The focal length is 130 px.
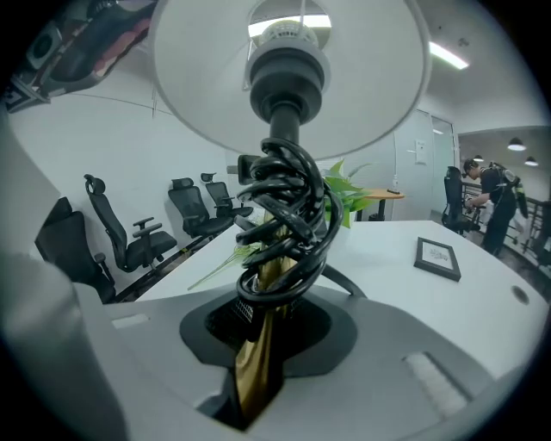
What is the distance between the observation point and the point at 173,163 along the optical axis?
4.835 feet

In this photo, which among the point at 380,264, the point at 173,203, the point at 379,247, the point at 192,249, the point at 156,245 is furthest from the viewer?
the point at 192,249

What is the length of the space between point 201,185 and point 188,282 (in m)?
2.200

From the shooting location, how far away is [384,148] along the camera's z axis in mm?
1670

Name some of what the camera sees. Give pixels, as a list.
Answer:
- gold stem (261, 362)
- shade (370, 77)
- black cord (284, 223)

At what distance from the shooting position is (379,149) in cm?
170.0

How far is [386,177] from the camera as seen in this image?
1.803m

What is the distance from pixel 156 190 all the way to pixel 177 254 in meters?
0.925

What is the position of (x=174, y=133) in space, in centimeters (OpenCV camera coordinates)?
(-146.3, -121.5, 139.8)

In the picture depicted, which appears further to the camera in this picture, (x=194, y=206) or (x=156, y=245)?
(x=194, y=206)

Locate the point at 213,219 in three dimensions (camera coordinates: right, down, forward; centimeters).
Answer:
(-86.9, 2.9, 173.1)

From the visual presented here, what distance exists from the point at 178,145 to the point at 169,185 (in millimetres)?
622

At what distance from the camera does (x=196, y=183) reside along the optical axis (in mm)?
1900

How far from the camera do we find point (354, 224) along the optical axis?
16.75 inches

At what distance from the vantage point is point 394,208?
1924 millimetres

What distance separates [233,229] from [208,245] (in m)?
0.129

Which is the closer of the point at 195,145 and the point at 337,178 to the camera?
the point at 337,178

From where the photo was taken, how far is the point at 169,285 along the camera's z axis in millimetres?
194
